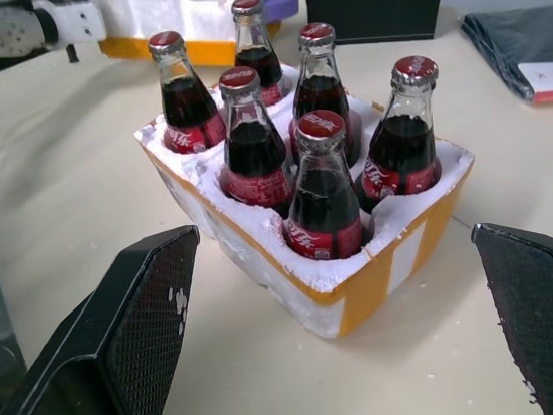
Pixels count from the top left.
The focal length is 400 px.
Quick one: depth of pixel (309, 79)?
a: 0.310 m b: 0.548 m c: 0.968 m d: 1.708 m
a: 0.310 m

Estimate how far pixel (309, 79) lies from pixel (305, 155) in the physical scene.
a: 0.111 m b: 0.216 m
a: 0.111 m

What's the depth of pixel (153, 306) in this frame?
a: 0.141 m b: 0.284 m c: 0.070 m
c: 0.070 m

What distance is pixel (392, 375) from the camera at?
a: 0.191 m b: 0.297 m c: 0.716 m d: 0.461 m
b: 0.297 m

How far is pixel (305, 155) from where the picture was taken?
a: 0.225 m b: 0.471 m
a: 0.225 m

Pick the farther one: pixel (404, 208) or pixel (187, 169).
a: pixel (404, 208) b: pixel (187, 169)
b: pixel (187, 169)

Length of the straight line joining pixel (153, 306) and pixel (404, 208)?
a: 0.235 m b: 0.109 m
a: 0.235 m

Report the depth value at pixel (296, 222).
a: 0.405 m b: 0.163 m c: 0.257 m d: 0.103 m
c: 0.257 m

